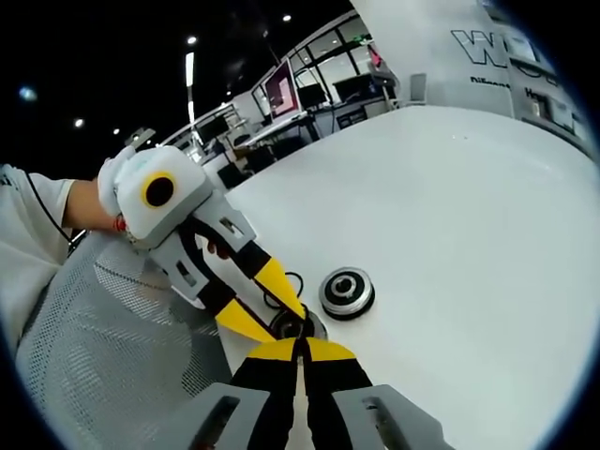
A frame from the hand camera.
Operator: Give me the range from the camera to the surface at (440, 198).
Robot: 197 mm
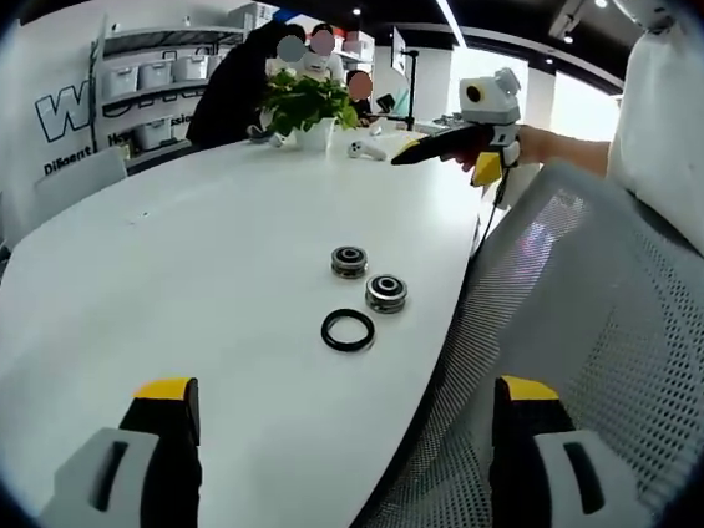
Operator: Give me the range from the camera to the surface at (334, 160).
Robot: 785 mm
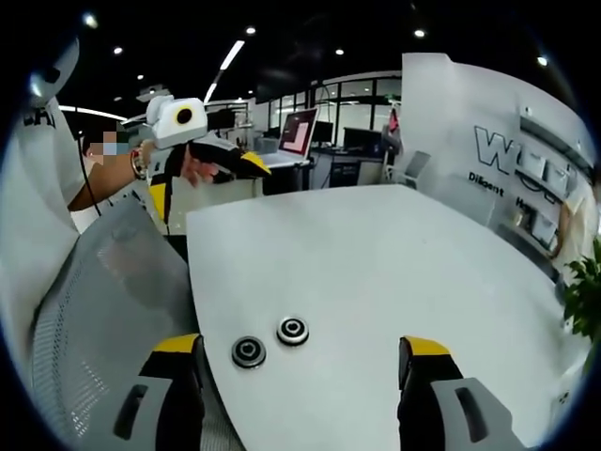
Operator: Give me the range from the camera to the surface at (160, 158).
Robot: 194 mm
